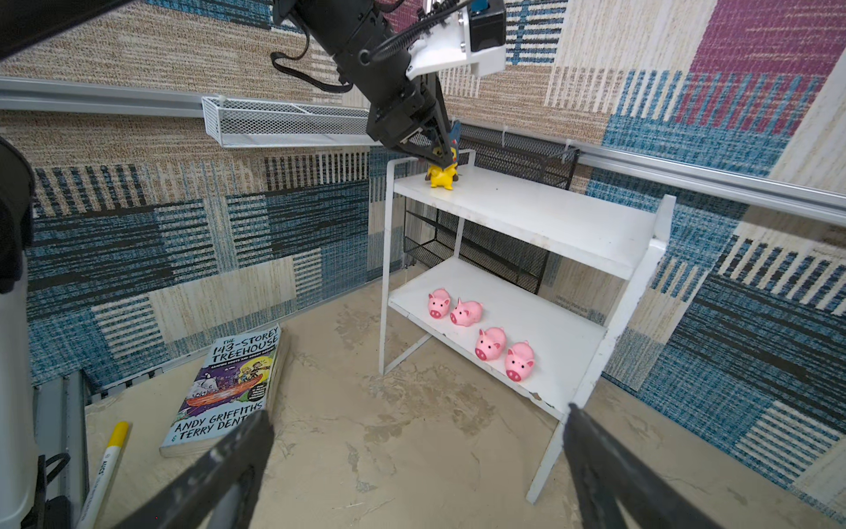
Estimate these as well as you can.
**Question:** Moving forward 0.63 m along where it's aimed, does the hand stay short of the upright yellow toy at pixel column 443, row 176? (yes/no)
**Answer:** no

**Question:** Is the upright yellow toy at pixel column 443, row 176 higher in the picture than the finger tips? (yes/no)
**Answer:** yes

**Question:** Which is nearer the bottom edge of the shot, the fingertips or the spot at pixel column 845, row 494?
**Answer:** the spot at pixel column 845, row 494

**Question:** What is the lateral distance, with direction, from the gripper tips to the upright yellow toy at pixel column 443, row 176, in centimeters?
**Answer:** 3.5 cm right

